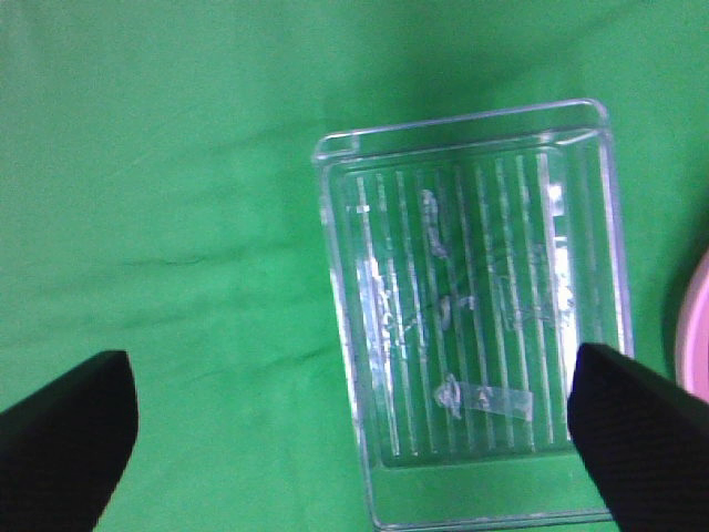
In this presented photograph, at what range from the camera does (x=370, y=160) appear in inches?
11.75

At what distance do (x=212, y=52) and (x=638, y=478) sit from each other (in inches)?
10.81

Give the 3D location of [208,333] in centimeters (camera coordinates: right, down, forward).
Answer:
(-8.3, 5.3, 31.6)

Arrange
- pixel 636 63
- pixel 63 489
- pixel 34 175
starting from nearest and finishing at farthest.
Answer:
pixel 63 489
pixel 636 63
pixel 34 175

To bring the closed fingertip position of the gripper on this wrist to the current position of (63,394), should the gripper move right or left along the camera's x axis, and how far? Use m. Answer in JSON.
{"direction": "left", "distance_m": 0.050}

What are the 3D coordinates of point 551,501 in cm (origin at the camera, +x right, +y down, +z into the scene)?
(11.5, 15.1, 32.1)

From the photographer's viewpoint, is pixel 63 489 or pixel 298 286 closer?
pixel 63 489

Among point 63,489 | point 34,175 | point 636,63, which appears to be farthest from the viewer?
point 34,175

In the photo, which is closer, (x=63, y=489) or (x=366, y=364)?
(x=63, y=489)

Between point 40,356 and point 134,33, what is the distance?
0.628ft

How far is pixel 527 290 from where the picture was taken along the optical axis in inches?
11.99

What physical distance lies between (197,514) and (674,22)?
380mm

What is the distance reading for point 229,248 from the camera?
30.9 cm

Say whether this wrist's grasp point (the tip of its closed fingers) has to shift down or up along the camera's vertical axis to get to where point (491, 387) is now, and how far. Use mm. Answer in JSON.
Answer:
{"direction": "down", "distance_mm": 51}

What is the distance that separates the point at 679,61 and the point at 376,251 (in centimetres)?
18.5

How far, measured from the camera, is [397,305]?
0.31 metres

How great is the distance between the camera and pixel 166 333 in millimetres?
317

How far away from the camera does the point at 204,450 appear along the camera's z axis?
325 millimetres

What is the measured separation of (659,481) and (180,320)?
0.27 metres

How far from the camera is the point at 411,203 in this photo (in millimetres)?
301

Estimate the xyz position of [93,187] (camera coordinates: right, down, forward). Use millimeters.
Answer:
(-144, -30, 307)

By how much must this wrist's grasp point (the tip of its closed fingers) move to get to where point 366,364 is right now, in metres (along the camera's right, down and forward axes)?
(0.008, 0.038, 0.192)

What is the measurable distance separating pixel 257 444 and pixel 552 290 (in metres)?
0.19

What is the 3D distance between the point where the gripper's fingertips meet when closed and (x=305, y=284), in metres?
0.19

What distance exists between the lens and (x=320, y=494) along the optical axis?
326 mm

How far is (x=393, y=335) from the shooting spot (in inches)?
12.22
